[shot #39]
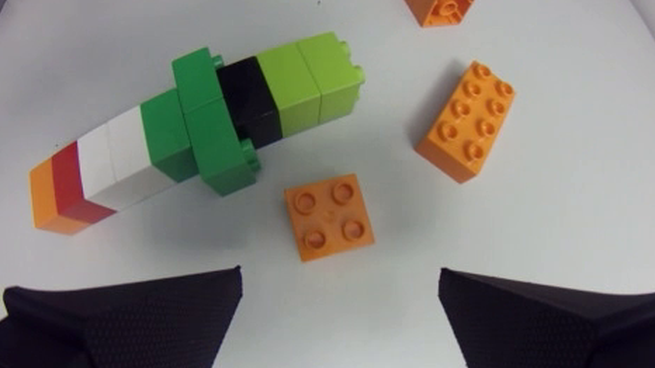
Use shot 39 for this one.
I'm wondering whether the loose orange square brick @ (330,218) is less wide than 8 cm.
yes
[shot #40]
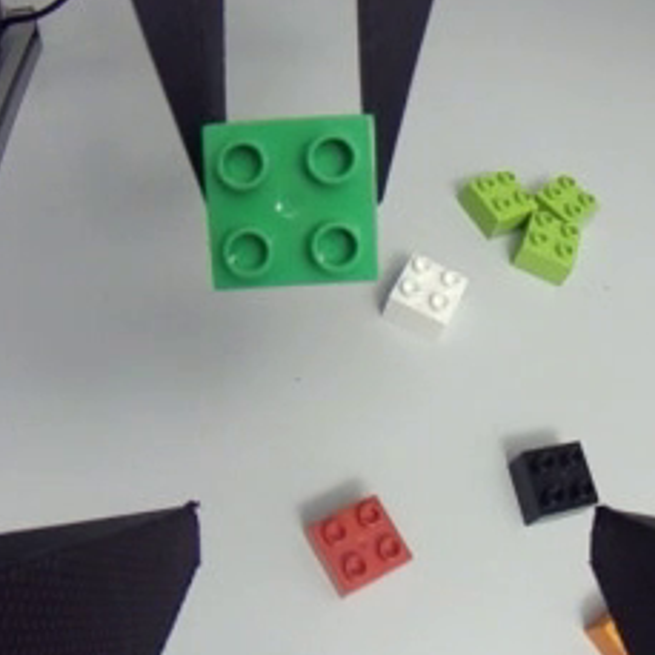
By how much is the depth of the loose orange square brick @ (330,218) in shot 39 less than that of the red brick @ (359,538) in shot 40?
12.4 cm
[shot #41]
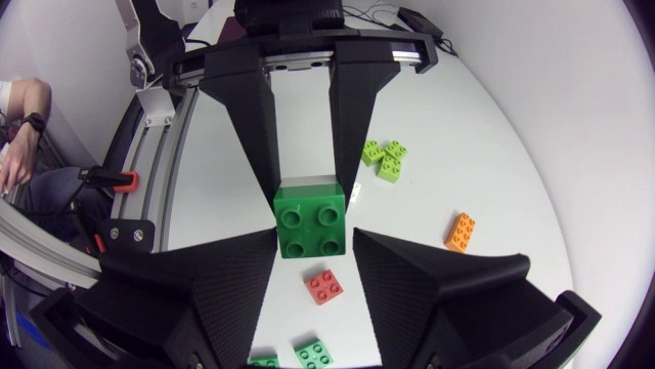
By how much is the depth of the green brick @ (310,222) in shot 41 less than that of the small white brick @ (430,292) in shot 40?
18.4 cm
